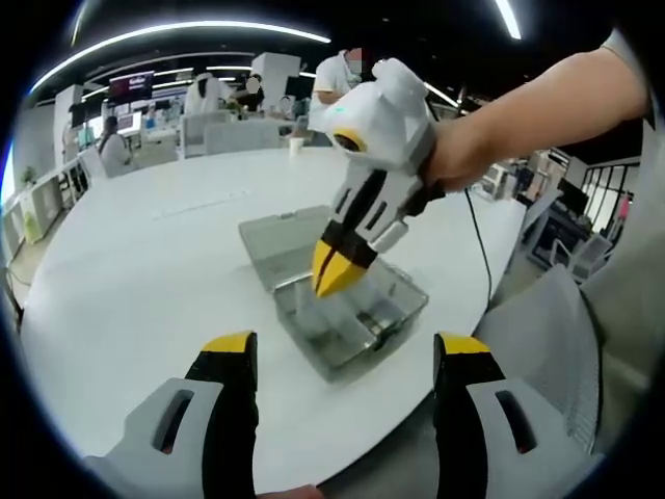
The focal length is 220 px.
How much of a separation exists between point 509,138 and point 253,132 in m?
1.19

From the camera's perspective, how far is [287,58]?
11.315 feet

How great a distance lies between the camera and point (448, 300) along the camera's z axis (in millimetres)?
331

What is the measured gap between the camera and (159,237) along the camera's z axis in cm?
33.8

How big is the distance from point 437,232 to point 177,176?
0.90 metres

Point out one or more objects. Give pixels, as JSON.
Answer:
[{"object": "cable", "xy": [482, 251]}, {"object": "clear plastic box", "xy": [358, 331]}, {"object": "round white table", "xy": [135, 270]}]

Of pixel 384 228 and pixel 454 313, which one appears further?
pixel 454 313

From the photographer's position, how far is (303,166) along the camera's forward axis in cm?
85.5

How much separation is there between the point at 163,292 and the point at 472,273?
56.4 centimetres

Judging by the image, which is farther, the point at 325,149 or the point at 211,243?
the point at 325,149

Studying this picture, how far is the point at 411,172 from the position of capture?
0.15 metres

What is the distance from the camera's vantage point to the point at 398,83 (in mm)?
112

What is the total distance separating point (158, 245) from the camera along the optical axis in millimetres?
318

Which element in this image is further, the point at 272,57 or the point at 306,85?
the point at 272,57

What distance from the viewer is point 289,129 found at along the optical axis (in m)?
2.57

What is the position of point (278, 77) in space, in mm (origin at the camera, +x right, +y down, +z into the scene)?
(-1332, -3484, 3606)

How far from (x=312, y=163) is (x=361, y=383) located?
2.868ft

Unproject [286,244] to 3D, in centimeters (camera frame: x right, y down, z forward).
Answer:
(-7.9, 0.5, 30.8)
